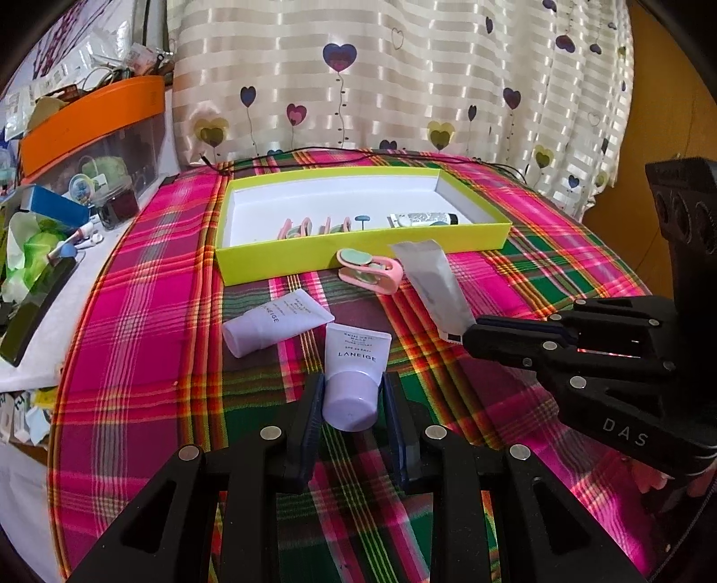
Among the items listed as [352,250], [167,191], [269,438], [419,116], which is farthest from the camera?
[419,116]

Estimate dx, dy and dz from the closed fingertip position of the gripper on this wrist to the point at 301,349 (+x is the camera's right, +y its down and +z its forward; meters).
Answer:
(-0.034, -0.009, 0.038)

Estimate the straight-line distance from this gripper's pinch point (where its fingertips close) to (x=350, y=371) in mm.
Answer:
17

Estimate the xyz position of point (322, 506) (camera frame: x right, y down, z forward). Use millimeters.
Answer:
(-16, 94, 105)

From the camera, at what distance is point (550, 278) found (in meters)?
0.246

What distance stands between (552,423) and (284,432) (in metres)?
0.165

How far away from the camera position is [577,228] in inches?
14.88

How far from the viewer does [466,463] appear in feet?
0.210

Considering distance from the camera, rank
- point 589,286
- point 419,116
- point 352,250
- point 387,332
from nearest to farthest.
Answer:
point 387,332, point 352,250, point 589,286, point 419,116

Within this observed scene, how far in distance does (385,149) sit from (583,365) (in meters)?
0.583

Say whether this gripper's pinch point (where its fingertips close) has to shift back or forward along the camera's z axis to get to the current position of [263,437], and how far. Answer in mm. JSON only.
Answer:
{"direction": "back", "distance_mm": 55}

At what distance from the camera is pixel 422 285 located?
0.140 metres

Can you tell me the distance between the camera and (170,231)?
0.259 metres

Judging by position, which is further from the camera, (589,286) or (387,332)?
(589,286)

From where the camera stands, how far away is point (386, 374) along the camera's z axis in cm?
12.1

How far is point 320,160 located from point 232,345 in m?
0.402

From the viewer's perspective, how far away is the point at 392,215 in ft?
0.909

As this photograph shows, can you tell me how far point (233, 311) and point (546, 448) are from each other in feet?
0.754

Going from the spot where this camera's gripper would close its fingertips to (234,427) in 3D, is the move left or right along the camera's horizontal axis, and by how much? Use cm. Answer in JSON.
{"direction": "left", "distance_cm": 6.5}

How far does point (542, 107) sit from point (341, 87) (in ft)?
1.806

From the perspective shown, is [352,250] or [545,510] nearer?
[545,510]

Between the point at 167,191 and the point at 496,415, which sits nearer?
the point at 496,415

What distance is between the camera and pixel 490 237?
0.832 ft

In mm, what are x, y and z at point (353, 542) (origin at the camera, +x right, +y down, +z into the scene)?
(-1, 108, 94)

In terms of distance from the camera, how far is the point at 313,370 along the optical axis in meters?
0.159

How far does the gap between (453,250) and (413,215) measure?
0.055 meters

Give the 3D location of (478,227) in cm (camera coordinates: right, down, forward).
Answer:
(11.6, -7.6, 23.7)
